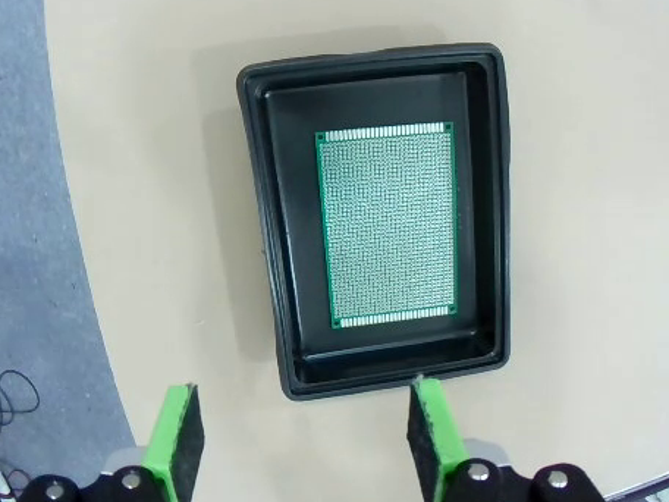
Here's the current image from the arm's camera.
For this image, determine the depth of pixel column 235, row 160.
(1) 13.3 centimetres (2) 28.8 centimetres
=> (2) 28.8 centimetres
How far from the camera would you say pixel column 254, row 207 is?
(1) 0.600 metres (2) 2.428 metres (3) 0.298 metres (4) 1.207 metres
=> (3) 0.298 metres
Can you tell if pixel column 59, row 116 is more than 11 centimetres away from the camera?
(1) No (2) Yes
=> (2) Yes
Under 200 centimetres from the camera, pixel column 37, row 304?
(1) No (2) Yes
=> (2) Yes
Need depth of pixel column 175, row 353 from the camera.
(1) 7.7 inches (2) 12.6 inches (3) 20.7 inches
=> (2) 12.6 inches
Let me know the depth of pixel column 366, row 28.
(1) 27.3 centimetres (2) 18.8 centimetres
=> (1) 27.3 centimetres
